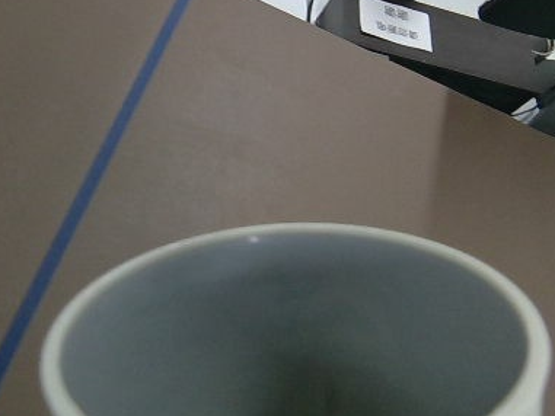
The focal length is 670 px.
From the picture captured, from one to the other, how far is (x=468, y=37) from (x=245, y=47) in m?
0.276

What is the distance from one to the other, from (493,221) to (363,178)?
120mm

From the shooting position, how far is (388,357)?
0.565 feet

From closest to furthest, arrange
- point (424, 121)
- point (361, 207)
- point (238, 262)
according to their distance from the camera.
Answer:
point (238, 262) < point (361, 207) < point (424, 121)

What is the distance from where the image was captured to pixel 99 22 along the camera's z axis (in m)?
0.510

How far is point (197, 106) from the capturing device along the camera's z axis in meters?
0.513

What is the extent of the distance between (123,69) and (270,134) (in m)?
0.125

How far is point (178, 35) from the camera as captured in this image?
532 mm

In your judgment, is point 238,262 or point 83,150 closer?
point 238,262

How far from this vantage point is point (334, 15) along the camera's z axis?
2.226ft

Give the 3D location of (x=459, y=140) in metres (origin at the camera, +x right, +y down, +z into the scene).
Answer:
(0.159, -0.060, 0.597)

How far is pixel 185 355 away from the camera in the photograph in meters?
0.170

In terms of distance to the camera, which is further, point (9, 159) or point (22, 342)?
point (9, 159)

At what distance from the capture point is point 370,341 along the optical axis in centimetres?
17.3

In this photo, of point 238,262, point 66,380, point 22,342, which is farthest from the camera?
point 22,342

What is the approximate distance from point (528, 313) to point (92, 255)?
13.37 inches

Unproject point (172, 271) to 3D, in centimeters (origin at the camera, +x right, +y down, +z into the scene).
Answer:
(-2.5, 1.5, 16.3)

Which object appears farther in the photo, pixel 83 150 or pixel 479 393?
pixel 83 150

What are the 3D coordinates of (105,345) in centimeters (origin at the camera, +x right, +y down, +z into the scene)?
(-3.9, 3.1, 15.5)

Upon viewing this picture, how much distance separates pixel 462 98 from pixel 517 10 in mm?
90

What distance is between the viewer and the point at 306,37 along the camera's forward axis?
22.83 inches

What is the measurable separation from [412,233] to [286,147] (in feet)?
0.396

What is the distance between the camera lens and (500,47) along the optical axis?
2.344 ft
